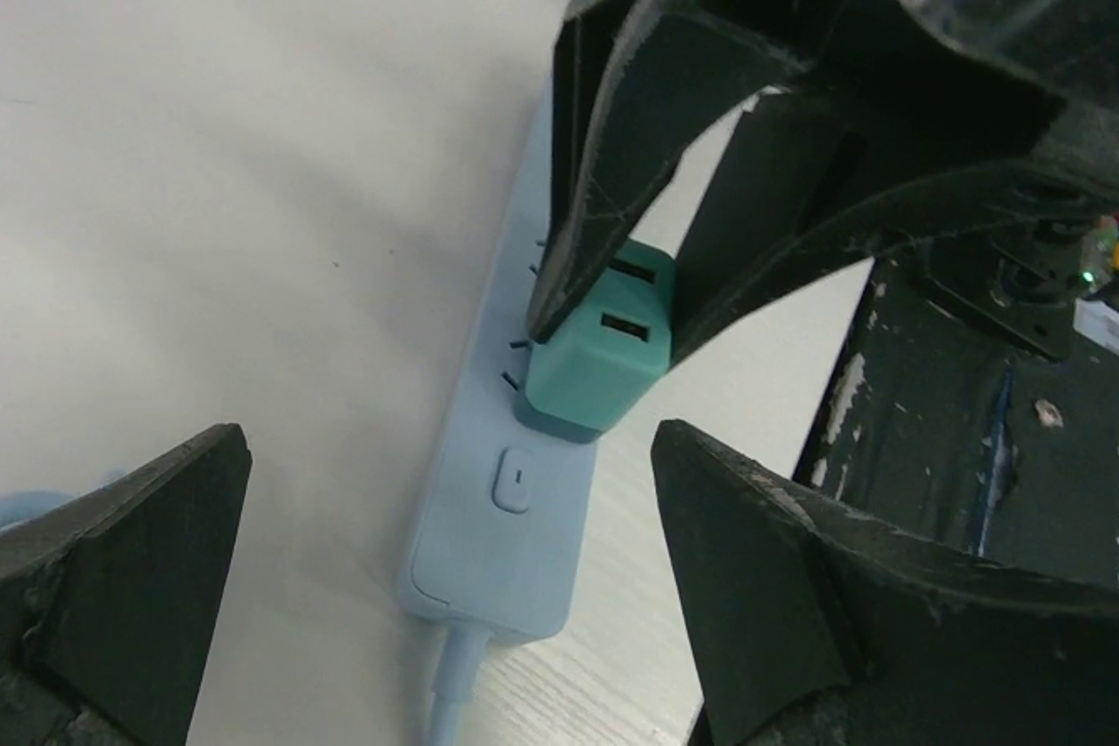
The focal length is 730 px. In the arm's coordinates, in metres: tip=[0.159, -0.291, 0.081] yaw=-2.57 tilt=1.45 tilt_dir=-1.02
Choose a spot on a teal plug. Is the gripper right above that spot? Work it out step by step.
Teal plug: at (592, 368)
Going straight down, the gripper lands at: (416, 511)
Error right in the image ≈ 0.036 m
Error up in the image ≈ 0.024 m
Image right, in the arm's axes = (cos(yaw), sin(yaw)) = (cos(-2.57), sin(-2.57)) = (-0.841, -0.541)
Image up, in the arm's axes = (-sin(yaw), cos(yaw)) = (0.541, -0.841)
Move = error right * image right + error up * image up = 0.036 * (-0.841, -0.541) + 0.024 * (0.541, -0.841) = (-0.017, -0.040) m
Goal = tip + move = (0.159, -0.291) + (-0.017, -0.040) = (0.142, -0.331) m
Distance to move = sqrt((-0.017)^2 + (-0.040)^2) = 0.043 m
Lined up (within 0.02 m)? 0.043 >= 0.02, so no
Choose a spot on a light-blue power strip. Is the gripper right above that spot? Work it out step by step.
Light-blue power strip: at (494, 546)
Going straight down, the gripper lands at: (416, 511)
Error right in the image ≈ 0.020 m
Error up in the image ≈ -0.008 m
Image right, in the arm's axes = (cos(yaw), sin(yaw)) = (cos(-2.57), sin(-2.57)) = (-0.841, -0.541)
Image up, in the arm's axes = (-sin(yaw), cos(yaw)) = (0.541, -0.841)
Move = error right * image right + error up * image up = 0.020 * (-0.841, -0.541) + (-0.008) * (0.541, -0.841) = (-0.021, -0.004) m
Goal = tip + move = (0.159, -0.291) + (-0.021, -0.004) = (0.138, -0.295) m
Distance to move = sqrt((-0.021)^2 + (-0.004)^2) = 0.021 m
Lined up (within 0.02 m)? 0.021 >= 0.02, so no
